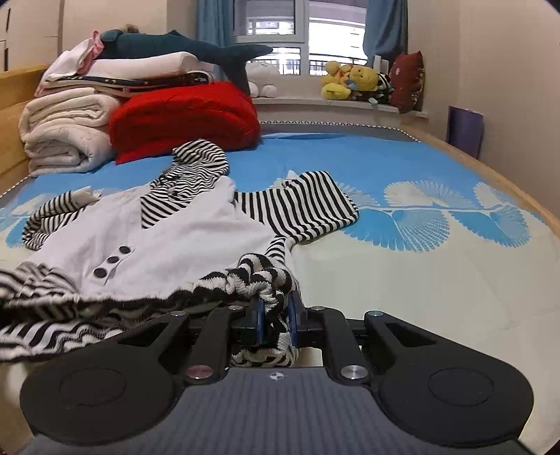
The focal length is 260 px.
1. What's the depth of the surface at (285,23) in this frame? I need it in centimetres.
178.4 cm
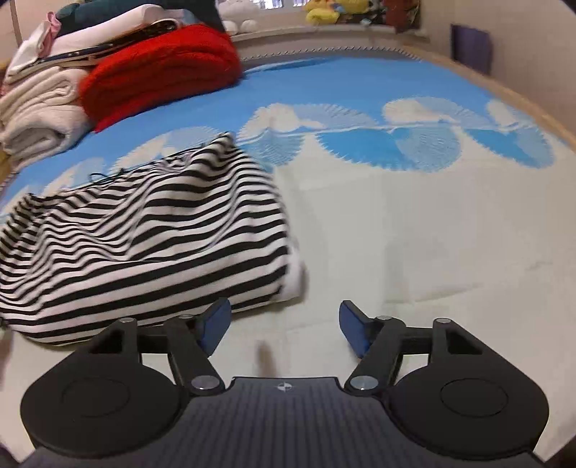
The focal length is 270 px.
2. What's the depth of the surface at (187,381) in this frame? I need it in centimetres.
5.7 cm
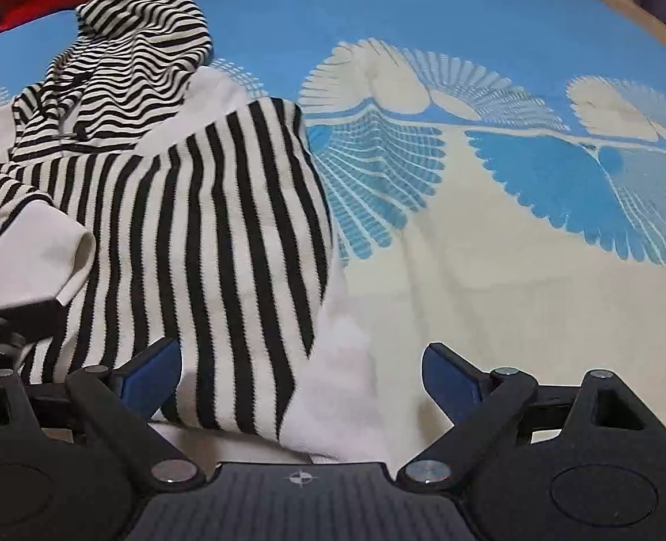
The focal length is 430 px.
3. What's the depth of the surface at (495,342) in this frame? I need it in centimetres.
21.6 cm
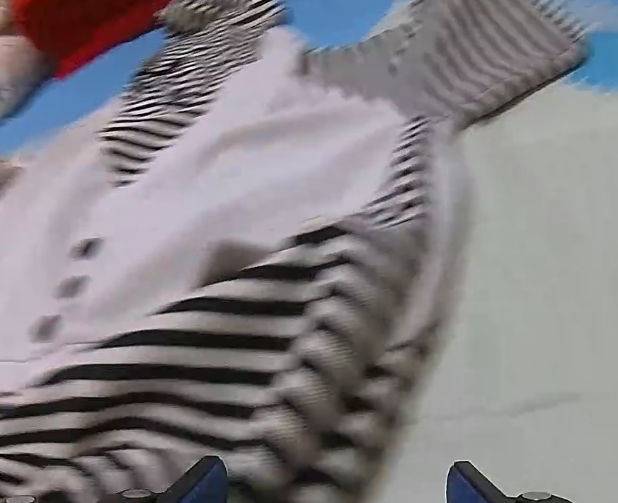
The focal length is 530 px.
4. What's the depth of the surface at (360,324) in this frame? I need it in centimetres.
22.0 cm
